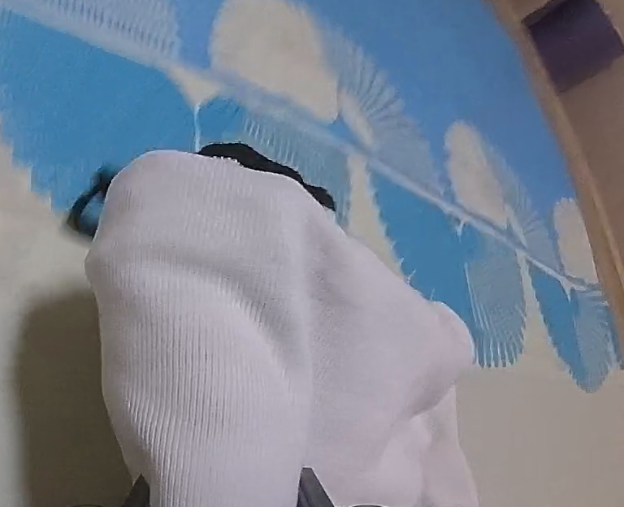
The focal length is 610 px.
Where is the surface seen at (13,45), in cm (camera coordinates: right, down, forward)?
(-12.5, -9.5, 22.8)

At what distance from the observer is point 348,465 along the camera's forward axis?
15.0 centimetres

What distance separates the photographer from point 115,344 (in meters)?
0.128

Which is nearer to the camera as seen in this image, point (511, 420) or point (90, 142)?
point (90, 142)

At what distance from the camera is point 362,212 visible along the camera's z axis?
0.371 metres

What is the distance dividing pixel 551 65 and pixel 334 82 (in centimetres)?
105.5

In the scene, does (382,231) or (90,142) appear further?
(382,231)

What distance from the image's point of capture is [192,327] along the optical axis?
0.128 m

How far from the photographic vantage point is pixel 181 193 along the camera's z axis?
0.146m

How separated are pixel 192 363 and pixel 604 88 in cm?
141.4

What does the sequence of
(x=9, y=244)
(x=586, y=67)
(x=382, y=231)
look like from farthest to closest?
(x=586, y=67), (x=382, y=231), (x=9, y=244)

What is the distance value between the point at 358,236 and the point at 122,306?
23.7 cm

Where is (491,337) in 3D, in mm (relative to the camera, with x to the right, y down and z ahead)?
(135, 60, 435)

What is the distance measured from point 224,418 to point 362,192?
10.80 inches

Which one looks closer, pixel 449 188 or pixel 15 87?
pixel 15 87

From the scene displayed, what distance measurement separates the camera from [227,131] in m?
0.308

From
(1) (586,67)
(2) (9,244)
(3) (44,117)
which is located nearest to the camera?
(2) (9,244)

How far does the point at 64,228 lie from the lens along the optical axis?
21.1 centimetres

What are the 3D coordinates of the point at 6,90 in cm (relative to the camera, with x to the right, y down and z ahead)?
(-12.1, -7.0, 21.6)

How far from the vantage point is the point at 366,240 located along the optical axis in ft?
1.177

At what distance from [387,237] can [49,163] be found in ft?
0.727

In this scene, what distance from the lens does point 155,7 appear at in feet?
1.023

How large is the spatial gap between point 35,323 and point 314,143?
0.222 metres
